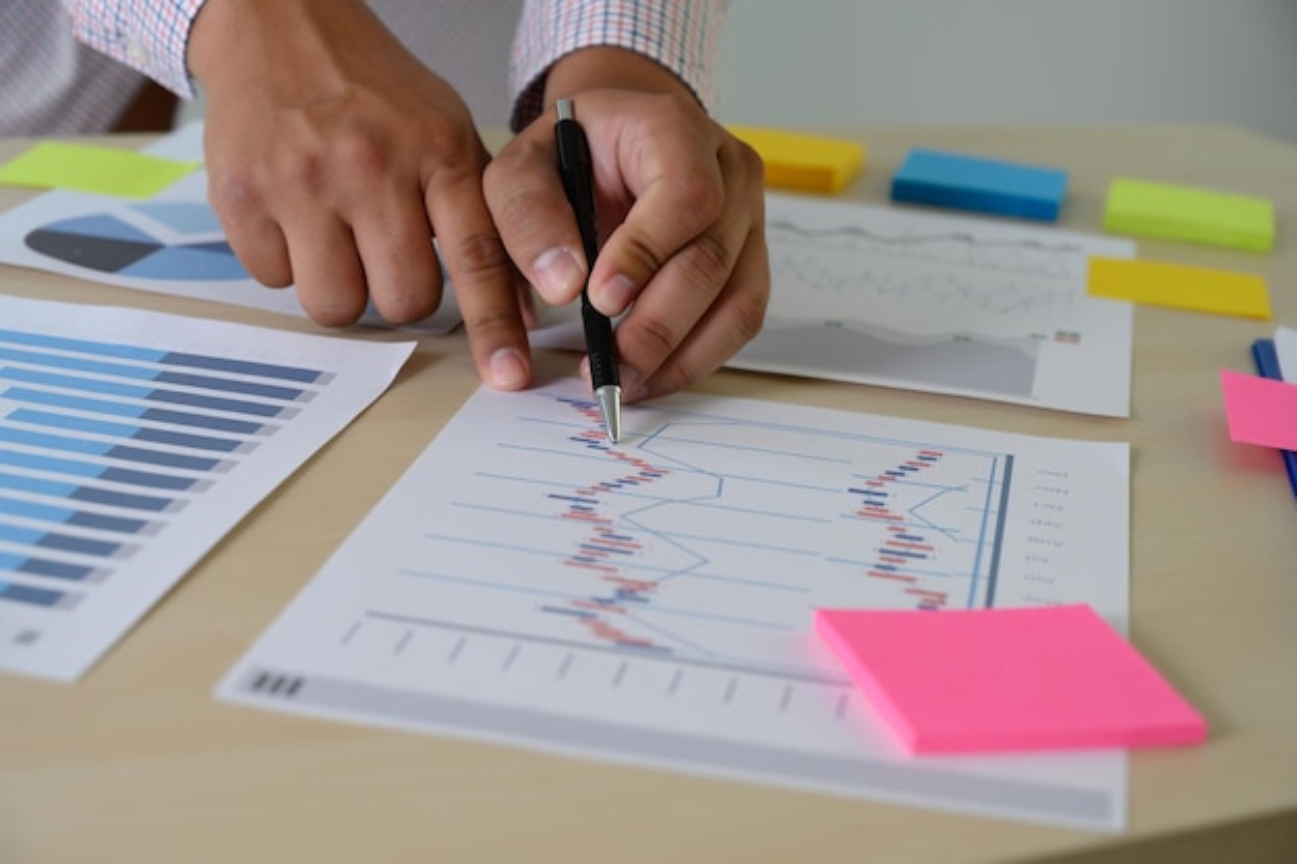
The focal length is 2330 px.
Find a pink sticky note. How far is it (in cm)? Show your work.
Position in the image: (1005, 680)
Edges: (819, 635), (1204, 722)
Size in the image = √((1204 - 819)² + (722 - 635)²) = 395 px
Actual size ≈ 10.1 cm
Distance from the camera = focal length · actual size / size in the image = 2330 · 10.1 / 395 = 59.6 cm
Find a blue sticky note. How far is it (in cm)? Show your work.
Position in the image: (981, 185)
Edges: (896, 175), (1063, 193)
Size in the image = √((1063 - 896)² + (193 - 175)²) = 168 px
Actual size ≈ 6.8 cm
Distance from the camera = focal length · actual size / size in the image = 2330 · 6.8 / 168 = 94.3 cm
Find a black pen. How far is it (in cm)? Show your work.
Position in the image: (591, 241)
Edges: (566, 100), (616, 440)
Size in the image = √((616 - 566)² + (440 - 100)²) = 344 px
Actual size ≈ 10.9 cm
Distance from the camera = focal length · actual size / size in the image = 2330 · 10.9 / 344 = 73.8 cm
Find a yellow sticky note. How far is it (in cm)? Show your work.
Position in the image: (1179, 286)
Edges: (1090, 274), (1269, 299)
Size in the image = √((1269 - 1090)² + (299 - 274)²) = 181 px
Actual size ≈ 6.6 cm
Distance from the camera = focal length · actual size / size in the image = 2330 · 6.6 / 181 = 85.0 cm
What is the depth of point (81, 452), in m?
0.667
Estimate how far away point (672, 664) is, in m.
0.597
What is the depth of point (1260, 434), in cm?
72.6
